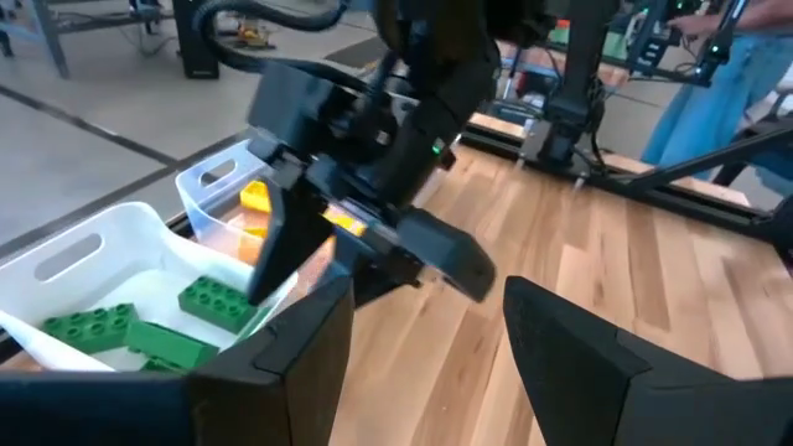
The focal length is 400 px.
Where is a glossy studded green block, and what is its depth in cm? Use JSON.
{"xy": [153, 340], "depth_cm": 32.2}
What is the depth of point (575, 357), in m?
0.072
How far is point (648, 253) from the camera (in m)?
0.574
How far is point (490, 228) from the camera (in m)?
0.568
